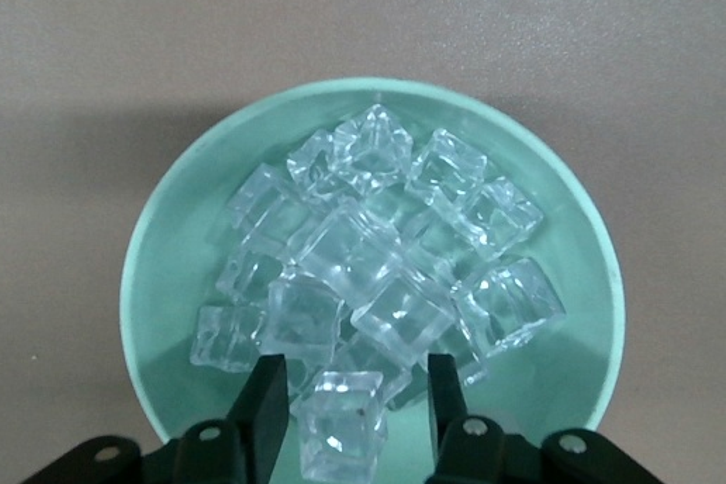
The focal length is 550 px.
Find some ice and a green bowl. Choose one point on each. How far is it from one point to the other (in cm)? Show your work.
Ice: at (342, 425), depth ≈ 16.5 cm
Green bowl: at (549, 386), depth ≈ 15.7 cm
Difference in the image plane ≈ 6.2 cm
Depth difference = 16.5 - 15.7 = 0.8 cm
Total distance = √(difference in the image plane² + depth difference²) = √(6.2² + 0.8²) = 6.3 cm
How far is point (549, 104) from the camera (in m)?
0.182
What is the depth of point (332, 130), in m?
0.154
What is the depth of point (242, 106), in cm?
18.7
